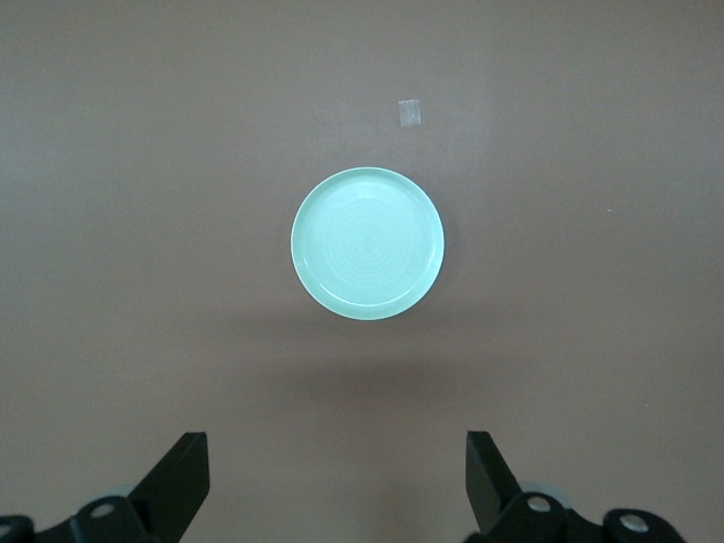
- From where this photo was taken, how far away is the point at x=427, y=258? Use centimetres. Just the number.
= 54.3
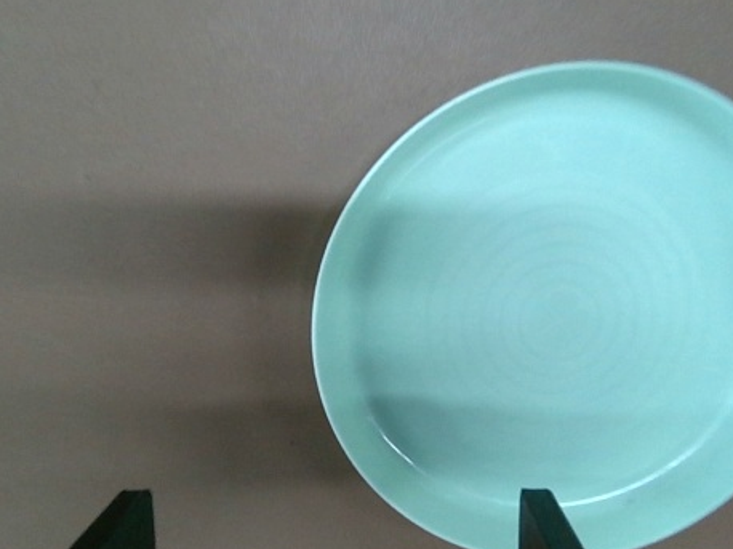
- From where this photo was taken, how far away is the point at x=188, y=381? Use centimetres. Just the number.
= 24.3
